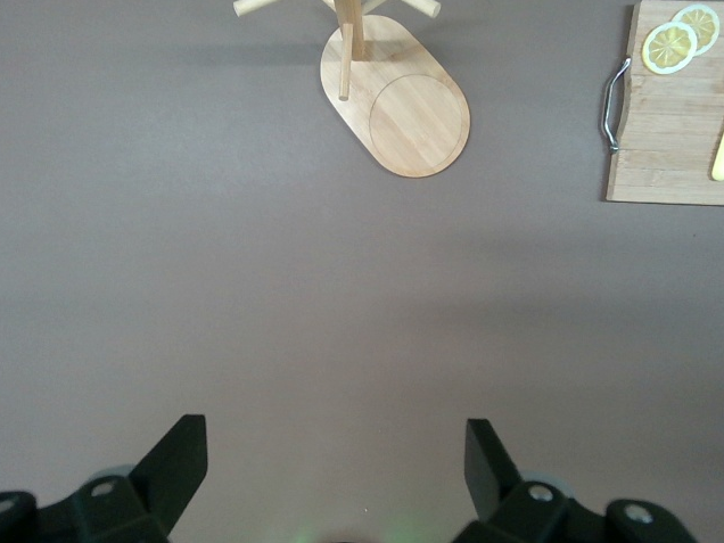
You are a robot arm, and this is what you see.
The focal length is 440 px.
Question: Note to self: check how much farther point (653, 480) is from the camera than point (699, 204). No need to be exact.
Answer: The depth gap between point (699, 204) and the farther point (653, 480) is 87 mm.

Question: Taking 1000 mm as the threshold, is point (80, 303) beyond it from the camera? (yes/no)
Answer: no

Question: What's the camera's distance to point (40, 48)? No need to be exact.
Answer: Point (40, 48) sits 567 mm from the camera.

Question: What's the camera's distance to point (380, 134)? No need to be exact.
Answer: Point (380, 134) appears at a camera distance of 571 mm.

